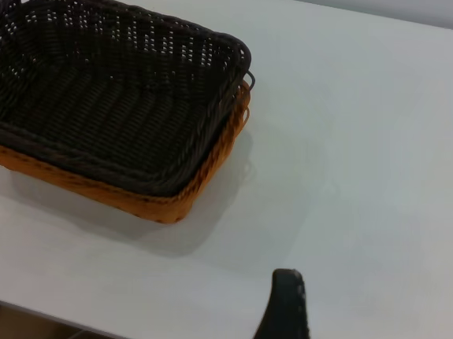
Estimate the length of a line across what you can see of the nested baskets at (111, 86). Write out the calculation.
True size ≈ 23.1 cm
Edge pixels: (77, 192), (138, 7)
Size in pixels = √((138 - 77)² + (192 - 7)²) = 195 px
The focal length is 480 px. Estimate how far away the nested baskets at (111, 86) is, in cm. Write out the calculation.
Depth = focal length × true size / size in pixels = 480 × 23.1 / 195 = 56.9 cm
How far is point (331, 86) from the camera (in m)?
0.657
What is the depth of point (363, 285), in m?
0.501
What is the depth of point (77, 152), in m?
0.469
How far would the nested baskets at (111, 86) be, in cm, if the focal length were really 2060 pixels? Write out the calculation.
Depth = focal length × true size / size in pixels = 2060 × 23.1 / 195 = 244.0 cm
